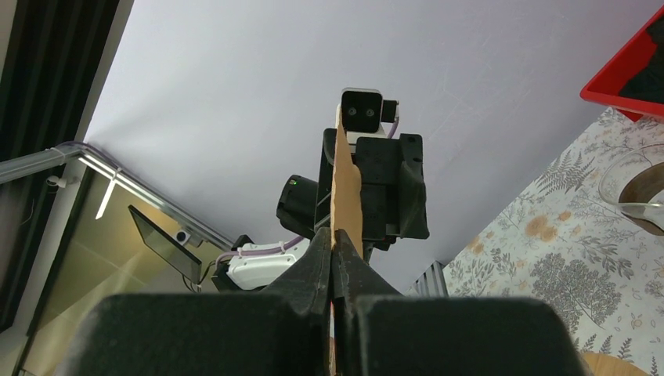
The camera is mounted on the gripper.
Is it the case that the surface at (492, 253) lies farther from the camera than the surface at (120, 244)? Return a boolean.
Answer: false
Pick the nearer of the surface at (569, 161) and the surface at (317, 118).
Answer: the surface at (569, 161)
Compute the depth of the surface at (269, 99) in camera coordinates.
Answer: 76.5cm
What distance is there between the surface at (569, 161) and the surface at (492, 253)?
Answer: 22.2cm
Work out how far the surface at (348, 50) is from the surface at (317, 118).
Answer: 15.8cm
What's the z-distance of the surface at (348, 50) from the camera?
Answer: 70.0cm
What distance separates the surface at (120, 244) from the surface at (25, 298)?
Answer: 111.9cm
